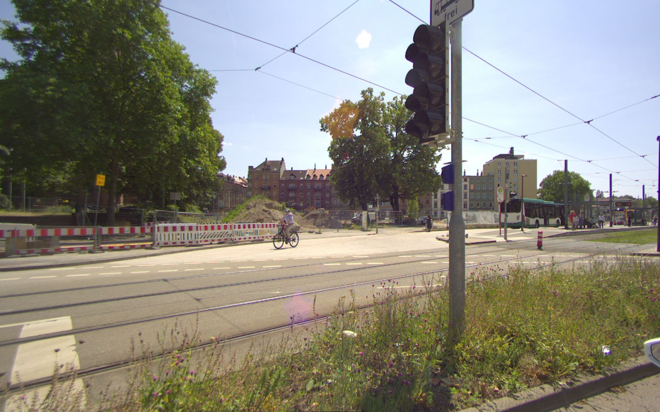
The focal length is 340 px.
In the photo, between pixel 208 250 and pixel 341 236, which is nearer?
pixel 208 250

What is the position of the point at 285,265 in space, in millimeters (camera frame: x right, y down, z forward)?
(-1350, 1550, 9621)

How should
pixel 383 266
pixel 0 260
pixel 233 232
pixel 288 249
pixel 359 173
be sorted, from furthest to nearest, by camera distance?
pixel 359 173
pixel 233 232
pixel 288 249
pixel 0 260
pixel 383 266

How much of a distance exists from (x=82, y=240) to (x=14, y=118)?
406 inches

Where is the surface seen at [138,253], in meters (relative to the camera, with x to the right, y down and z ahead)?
(-7.25, 1.64, 12.67)

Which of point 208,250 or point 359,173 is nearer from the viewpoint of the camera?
point 208,250

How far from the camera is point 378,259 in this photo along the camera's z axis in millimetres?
11038

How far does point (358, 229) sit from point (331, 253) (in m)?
20.1

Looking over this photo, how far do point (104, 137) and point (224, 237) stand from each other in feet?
42.9

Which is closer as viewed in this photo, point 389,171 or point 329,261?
point 329,261

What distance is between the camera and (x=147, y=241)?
17.9m

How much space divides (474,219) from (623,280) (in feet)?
127

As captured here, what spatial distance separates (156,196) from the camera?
4131 cm

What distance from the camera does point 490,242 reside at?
57.7 feet

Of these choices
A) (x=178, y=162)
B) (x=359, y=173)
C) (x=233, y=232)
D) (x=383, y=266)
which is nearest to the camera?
(x=383, y=266)

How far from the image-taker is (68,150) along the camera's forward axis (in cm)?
2384

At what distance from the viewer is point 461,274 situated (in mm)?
8280

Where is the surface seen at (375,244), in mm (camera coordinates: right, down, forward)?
(2113, 1680, 16548)

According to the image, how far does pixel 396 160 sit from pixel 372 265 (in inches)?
2132

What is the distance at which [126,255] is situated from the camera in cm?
1225

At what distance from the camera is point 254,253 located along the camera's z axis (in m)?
12.6

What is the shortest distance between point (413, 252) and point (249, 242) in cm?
993

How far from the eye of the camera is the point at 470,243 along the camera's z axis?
17.0 meters
